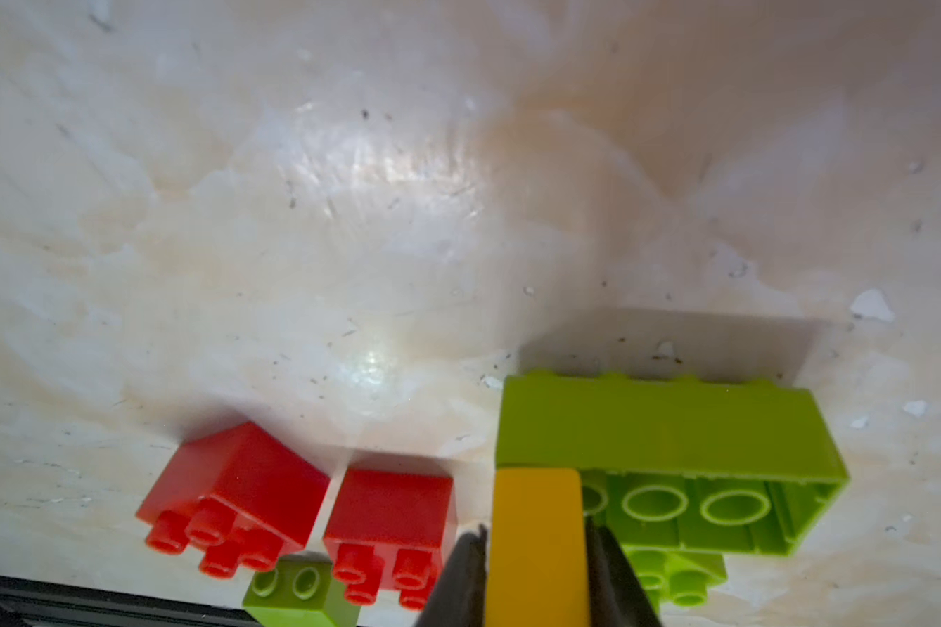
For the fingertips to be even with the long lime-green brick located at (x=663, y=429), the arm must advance 0.8 centimeters.
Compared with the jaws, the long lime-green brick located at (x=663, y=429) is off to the right.
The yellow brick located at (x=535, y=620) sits 2.7 centimeters from the gripper's fingertips.
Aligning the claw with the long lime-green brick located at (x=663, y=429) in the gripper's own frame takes 2.4 centimeters right and 2.4 centimeters up.
